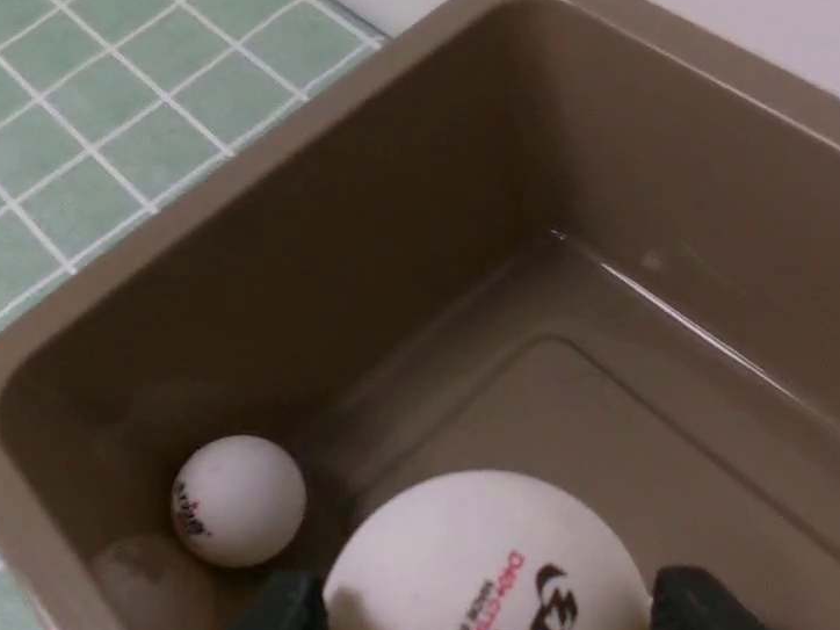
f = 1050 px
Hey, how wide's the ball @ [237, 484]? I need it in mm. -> 41 millimetres
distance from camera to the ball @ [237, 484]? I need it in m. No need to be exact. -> 0.32 metres
